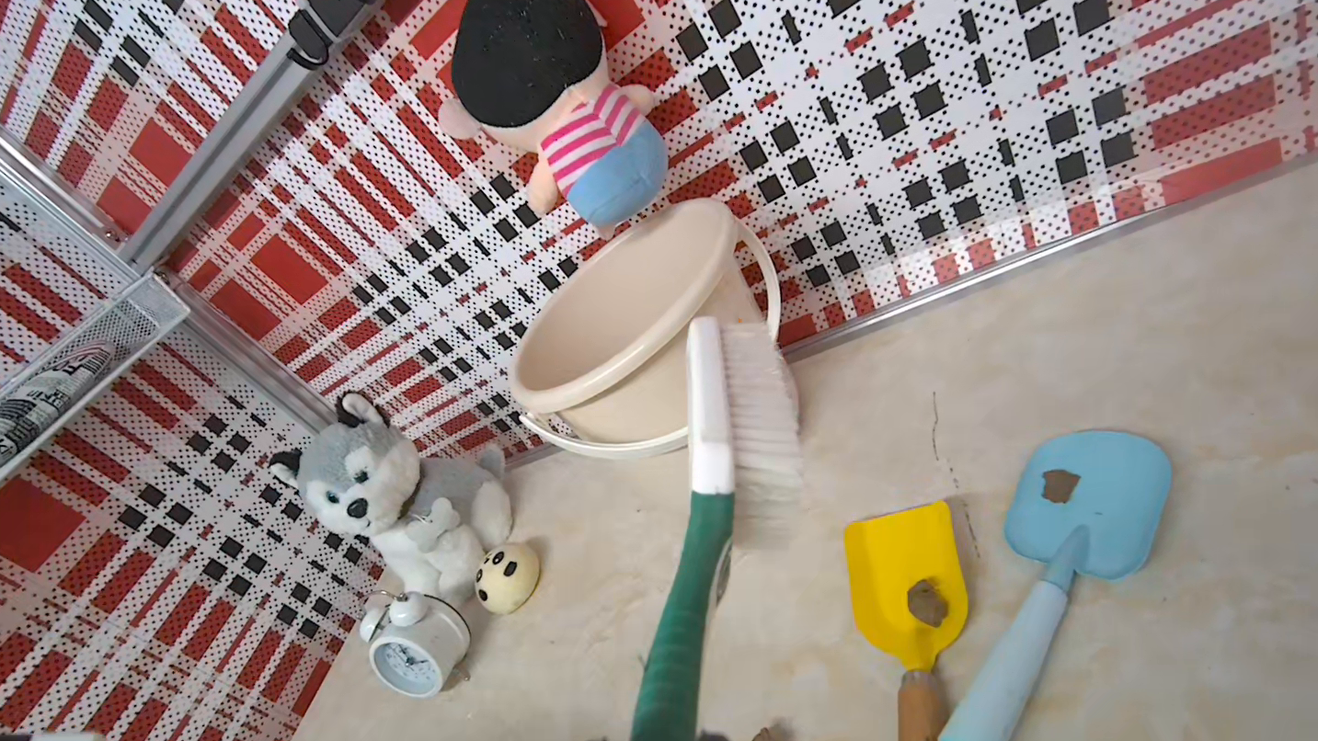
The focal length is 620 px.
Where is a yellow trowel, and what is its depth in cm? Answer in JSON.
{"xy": [910, 591], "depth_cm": 37.5}
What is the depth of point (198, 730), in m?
0.700
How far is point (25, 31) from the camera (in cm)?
58.1
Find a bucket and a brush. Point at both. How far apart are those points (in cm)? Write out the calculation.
Bucket: pixel (597, 372), depth ≈ 41.1 cm
Brush: pixel (744, 450), depth ≈ 16.2 cm
Gap in the image plane ≈ 7.4 cm
Depth gap = 41.1 - 16.2 = 24.9 cm
Total distance = sqrt(gap in the image plane^2 + depth gap^2) = sqrt(7.4^2 + 24.9^2) = 26.0 cm
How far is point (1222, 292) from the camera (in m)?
0.392
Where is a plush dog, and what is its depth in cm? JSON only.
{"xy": [431, 510], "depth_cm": 65.1}
